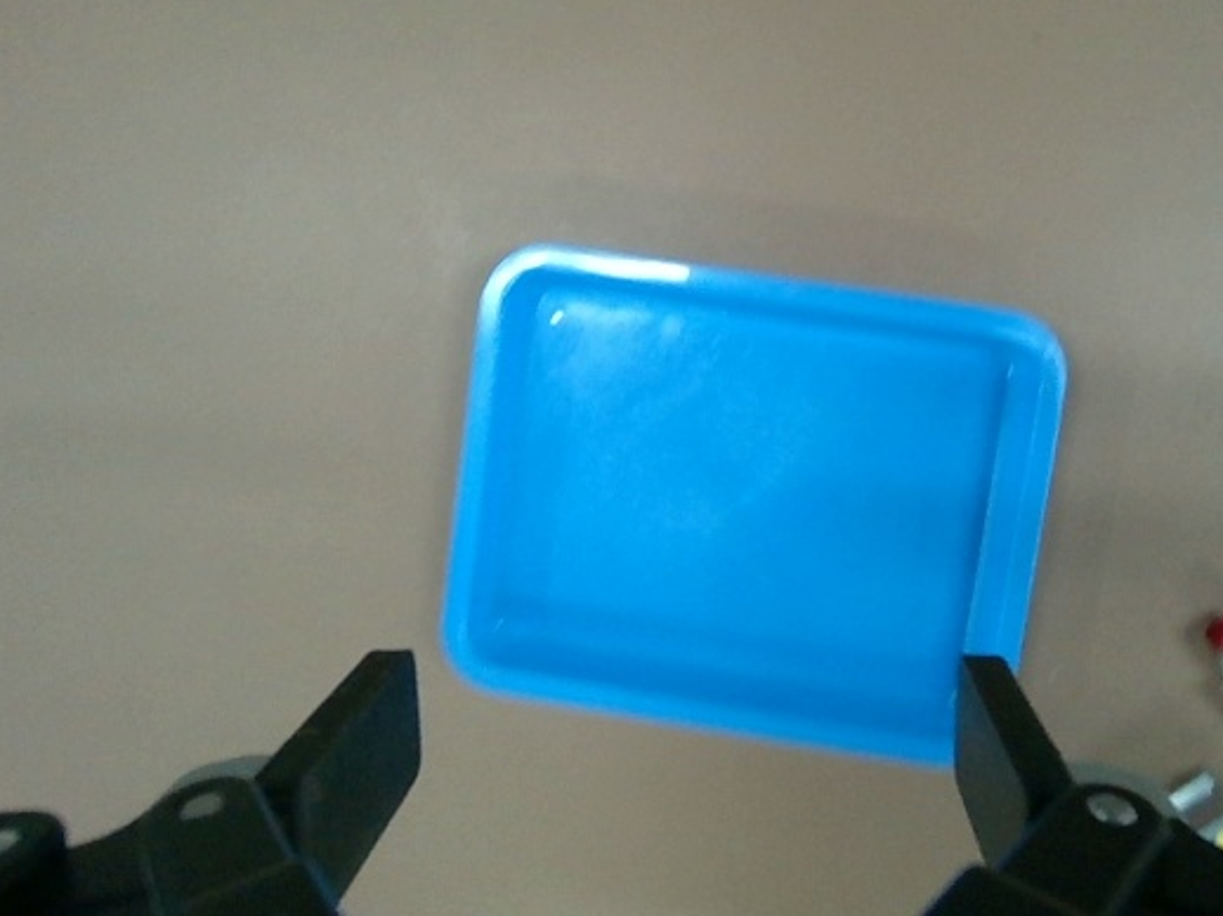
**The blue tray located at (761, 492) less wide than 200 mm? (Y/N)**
N

